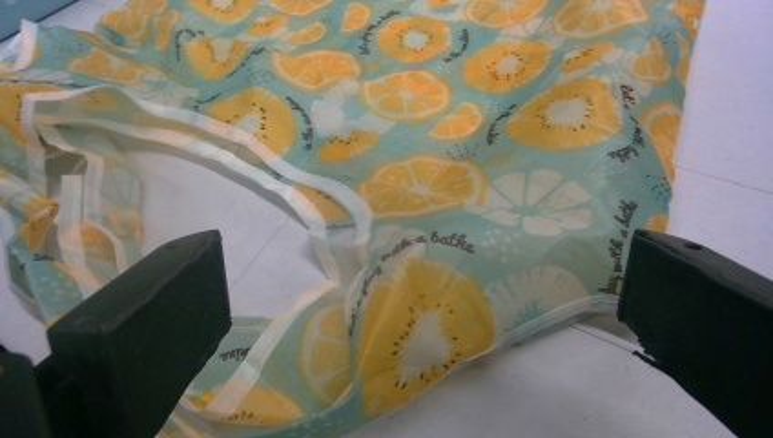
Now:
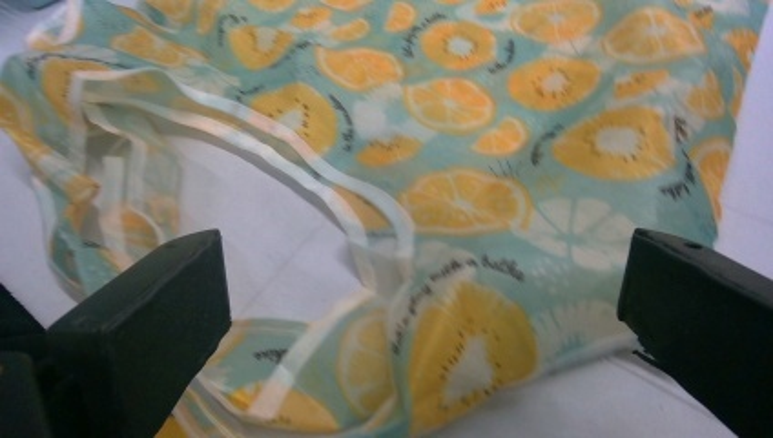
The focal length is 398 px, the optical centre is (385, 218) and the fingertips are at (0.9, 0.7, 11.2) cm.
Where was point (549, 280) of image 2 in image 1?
[500, 249]
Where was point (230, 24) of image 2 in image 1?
[187, 38]
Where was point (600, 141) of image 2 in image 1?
[551, 114]
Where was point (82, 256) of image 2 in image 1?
[33, 268]
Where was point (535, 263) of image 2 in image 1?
[485, 235]
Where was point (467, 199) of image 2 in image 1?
[425, 184]
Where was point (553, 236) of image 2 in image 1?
[507, 209]
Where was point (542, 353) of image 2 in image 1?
[499, 323]
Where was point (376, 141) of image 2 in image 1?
[335, 137]
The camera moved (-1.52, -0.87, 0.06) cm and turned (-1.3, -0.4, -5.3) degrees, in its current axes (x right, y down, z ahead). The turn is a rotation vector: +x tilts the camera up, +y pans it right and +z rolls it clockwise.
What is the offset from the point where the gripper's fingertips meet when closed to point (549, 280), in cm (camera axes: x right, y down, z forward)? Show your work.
Match in image 1: (500, 249)
Lens distortion: small
With the camera's turn undone = (500, 249) rotated by (1.3, 0.4, 5.3) degrees = (500, 251)
Disparity in x = 500 - 549 = -49 px
Pixels from centre = 500 - 385 = 115 px
Depth = (focal length × move right - pixels from centre × move ahead) / disparity = (398 × (-1.52) - 115 × 0.06) / (-49) = (-604.96 - 6.9) / (-49) = -611.86 / (-49) = 12.5 cm
Right of the camera = (x - centre x) × depth / focal length = (549 - 385) × 12.5 / 398 = 5.2 cm
Down from the camera = (y - centre y) × depth / focal length = (280 - 218) × 12.5 / 398 = 1.9 cm
From the fingertips = (right, down, depth) - fingertips = (5.2, 1.9, 12.5) - (0.9, 0.7, 11.2) = (4.3, 1.2, 1.3) cm
Is that point where the fingertips would close? maybe
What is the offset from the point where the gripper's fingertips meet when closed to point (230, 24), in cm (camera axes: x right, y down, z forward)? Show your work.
Match in image 1: (187, 38)
Lens distortion: small
With the camera's turn undone = (187, 38) rotated by (1.3, 0.4, 5.3) degrees = (206, 10)
Disparity in x = 206 - 230 = -24 px
Pixels from centre = 206 - 385 = -179 px
Depth = (focal length × move right - pixels from centre × move ahead) / disparity = (398 × (-1.52) - (-179) × 0.06) / (-24) = (-604.96 - (-10.74)) / (-24) = -594.22 / (-24) = 24.8 cm
Right of the camera ≈ -9.8 cm
Down from the camera ≈ -12.2 cm
From the fingertips = (right, down, depth) - fingertips = (-9.8, -12.2, 24.8) - (0.9, 0.7, 11.2) = (-10.7, -12.9, 13.6) cm
Is that point where the fingertips would close? no
